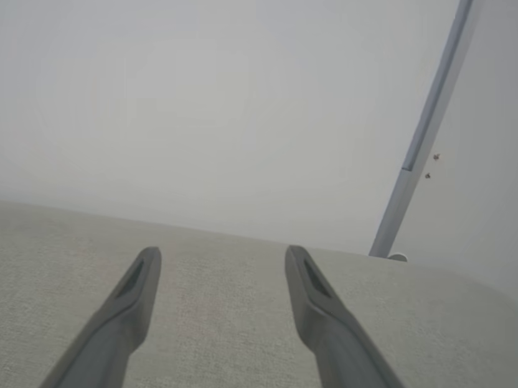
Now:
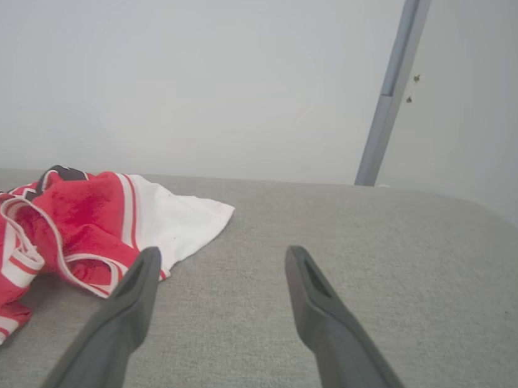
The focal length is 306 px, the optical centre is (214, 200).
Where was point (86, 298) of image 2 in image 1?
hidden
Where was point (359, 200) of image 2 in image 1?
[377, 277]
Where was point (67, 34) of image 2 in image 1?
[113, 88]
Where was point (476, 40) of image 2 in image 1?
[495, 127]
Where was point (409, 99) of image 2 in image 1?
[427, 176]
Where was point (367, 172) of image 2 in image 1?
[383, 240]
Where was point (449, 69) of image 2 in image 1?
[468, 152]
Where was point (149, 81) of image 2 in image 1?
[182, 136]
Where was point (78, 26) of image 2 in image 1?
[124, 82]
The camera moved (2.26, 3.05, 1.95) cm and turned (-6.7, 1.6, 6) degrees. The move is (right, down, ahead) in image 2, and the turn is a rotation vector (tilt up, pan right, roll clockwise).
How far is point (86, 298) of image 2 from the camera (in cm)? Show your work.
In image 1: hidden, so can't triangulate
Estimated depth ≈ 23.4 cm
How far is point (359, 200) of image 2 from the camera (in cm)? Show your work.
In image 1: (377, 277)
Lens distortion: small
With the camera's turn undone = (377, 277) rotated by (6.7, -1.6, -6) degrees = (368, 223)
Shift in y = 223 − 200 = 23 px
Pixels from centre = 223 − 200 = 23 px
Depth = (focal length × move down − pixels from centre × move ahead) / shift = (306 × 3.05 − 23 × 1.95) / 23 = (933.3 − 44.85) / 23 = 888.45 / 23 = 38.6 cm
